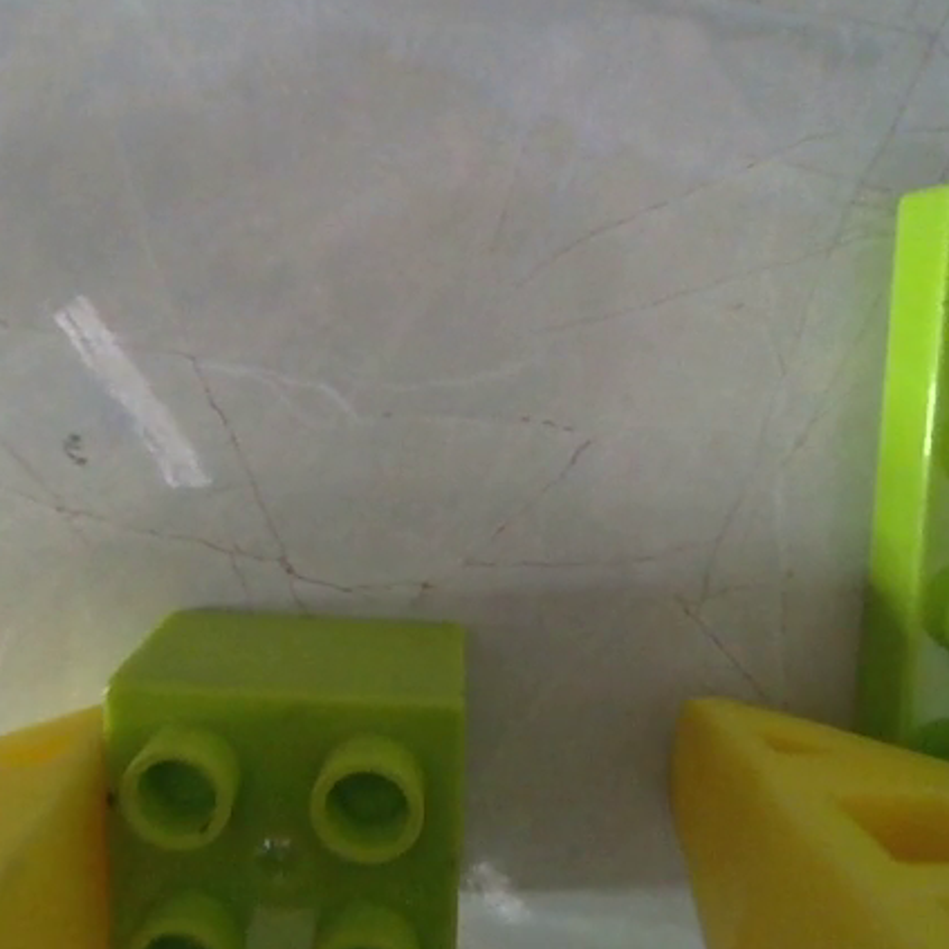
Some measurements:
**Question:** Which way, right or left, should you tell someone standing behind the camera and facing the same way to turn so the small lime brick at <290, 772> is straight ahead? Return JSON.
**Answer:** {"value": "left"}

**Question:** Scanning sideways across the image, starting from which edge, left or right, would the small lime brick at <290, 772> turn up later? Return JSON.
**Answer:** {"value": "right"}

